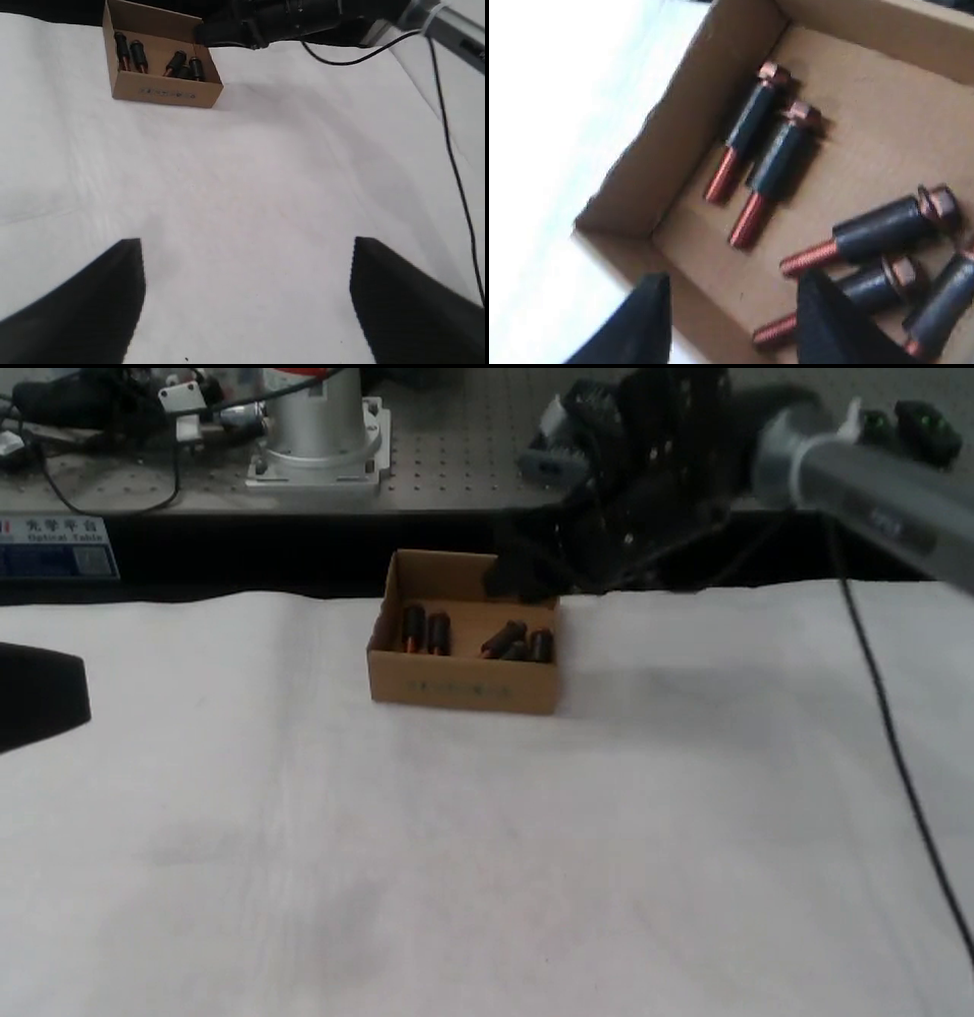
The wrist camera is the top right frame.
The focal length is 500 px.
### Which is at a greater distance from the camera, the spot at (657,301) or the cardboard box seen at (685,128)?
The farther one is the cardboard box seen at (685,128).

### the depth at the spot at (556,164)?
Around 32.8 centimeters.

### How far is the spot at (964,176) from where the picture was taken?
That's 20.1 centimeters.

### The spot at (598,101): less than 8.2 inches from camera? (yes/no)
No

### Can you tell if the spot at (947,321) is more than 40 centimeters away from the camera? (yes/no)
No

